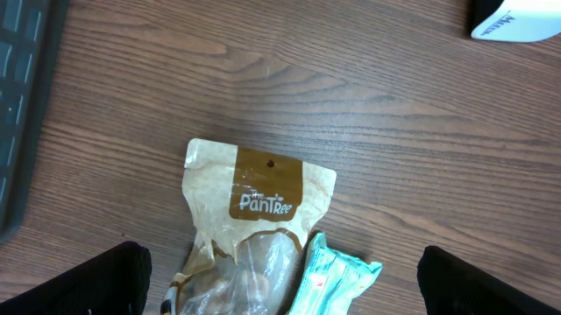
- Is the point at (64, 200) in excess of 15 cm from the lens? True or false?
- True
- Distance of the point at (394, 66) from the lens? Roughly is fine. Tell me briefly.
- I'd say 31 cm.
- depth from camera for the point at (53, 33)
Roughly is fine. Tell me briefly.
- It's about 27 cm away.
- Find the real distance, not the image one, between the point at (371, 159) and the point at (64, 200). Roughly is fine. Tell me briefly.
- 33 cm or so.
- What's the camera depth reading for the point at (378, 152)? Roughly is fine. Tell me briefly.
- 31 cm or so.
